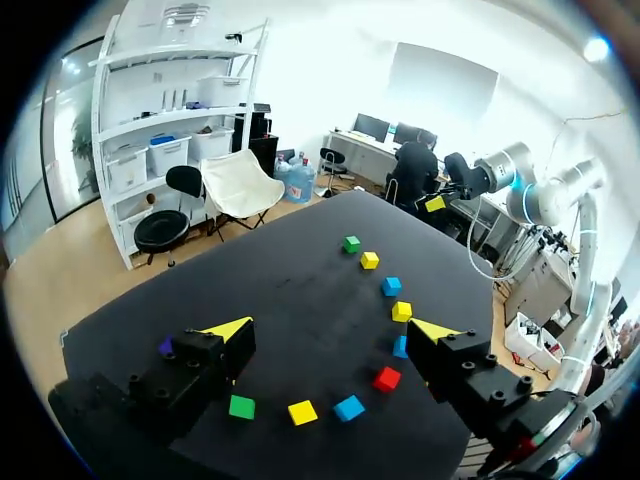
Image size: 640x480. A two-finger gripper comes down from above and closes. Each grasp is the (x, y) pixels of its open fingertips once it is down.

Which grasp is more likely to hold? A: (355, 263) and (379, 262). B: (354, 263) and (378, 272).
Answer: A

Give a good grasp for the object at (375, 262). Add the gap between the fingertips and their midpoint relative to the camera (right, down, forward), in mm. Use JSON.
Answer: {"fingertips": [[357, 258], [379, 268]], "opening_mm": 61, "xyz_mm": [95, 46, 518]}

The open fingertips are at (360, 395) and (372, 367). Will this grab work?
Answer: No

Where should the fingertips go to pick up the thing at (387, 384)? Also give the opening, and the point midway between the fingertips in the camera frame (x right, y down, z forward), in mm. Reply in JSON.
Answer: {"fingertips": [[370, 374], [396, 388]], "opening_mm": 53, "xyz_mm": [89, 225, 285]}

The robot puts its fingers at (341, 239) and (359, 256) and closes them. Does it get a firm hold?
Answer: Yes

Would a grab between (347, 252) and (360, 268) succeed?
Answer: No

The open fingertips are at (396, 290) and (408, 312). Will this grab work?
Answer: No

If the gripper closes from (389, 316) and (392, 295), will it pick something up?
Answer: No

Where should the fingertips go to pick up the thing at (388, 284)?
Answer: [[377, 281], [396, 299]]

